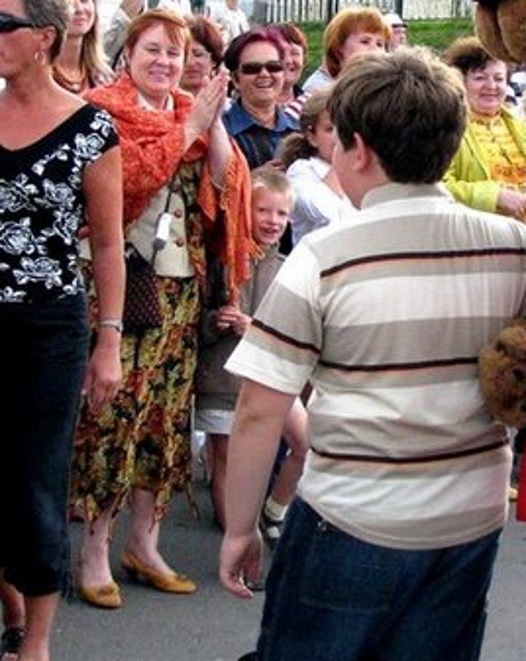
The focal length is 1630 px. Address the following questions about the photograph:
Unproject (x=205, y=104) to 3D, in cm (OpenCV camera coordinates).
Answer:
(-20, -80, 583)

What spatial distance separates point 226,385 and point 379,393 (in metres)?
3.43

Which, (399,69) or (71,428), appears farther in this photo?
(71,428)

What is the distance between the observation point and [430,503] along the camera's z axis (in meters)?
3.19

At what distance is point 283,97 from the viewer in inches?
295

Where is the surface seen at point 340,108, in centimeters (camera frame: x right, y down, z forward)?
(15, -44, 322)

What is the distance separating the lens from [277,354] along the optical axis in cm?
316

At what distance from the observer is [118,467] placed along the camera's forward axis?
6052mm

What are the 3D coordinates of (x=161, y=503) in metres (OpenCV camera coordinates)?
(-0.38, 0.66, 6.33)

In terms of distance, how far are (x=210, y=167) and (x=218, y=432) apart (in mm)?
1084

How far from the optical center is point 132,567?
6.37 m

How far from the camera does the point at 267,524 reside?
23.2 ft

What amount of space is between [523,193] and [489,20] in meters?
4.05

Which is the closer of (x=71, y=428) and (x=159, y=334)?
(x=71, y=428)

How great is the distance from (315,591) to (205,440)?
457 cm

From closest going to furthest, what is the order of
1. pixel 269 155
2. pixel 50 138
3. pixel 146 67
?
pixel 50 138 < pixel 146 67 < pixel 269 155

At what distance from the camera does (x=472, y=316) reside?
10.5ft

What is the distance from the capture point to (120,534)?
7109 mm

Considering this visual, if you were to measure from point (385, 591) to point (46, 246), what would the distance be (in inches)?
85.3

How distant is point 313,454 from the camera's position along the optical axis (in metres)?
3.29

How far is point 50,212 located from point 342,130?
1938 millimetres

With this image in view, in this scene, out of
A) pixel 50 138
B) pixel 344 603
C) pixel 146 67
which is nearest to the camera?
pixel 344 603

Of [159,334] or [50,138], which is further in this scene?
[159,334]
